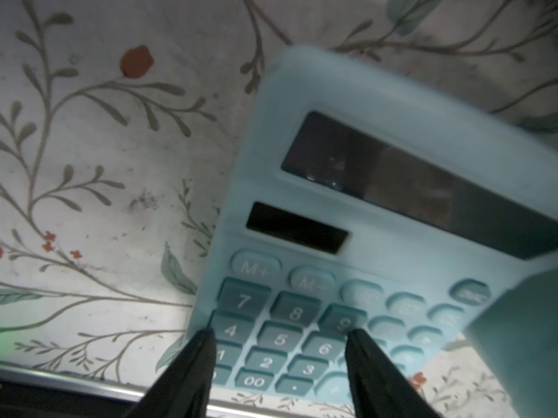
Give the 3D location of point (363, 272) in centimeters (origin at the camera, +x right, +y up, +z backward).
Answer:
(3.1, -2.2, -8.5)

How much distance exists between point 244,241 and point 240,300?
0.026m

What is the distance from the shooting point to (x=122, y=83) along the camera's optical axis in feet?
0.254

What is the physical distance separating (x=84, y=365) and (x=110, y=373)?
1.3cm

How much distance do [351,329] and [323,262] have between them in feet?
0.125

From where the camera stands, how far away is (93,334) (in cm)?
11.4

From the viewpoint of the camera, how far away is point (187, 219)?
0.319 feet

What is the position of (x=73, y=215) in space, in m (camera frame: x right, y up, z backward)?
(-0.081, -0.002, -0.091)

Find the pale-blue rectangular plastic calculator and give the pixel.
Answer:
(395,101)

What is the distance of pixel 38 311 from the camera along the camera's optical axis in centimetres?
10.5

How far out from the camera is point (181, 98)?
0.265 ft

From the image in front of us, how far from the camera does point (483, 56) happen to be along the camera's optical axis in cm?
8.7

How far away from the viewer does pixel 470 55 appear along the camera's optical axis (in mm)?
86

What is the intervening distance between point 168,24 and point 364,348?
118 millimetres

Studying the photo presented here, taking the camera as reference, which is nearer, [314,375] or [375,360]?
[375,360]

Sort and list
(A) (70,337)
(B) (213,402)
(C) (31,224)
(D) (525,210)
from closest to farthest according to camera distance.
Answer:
(D) (525,210), (C) (31,224), (A) (70,337), (B) (213,402)

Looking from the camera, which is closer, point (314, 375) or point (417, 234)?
point (417, 234)

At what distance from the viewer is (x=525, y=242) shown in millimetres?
78
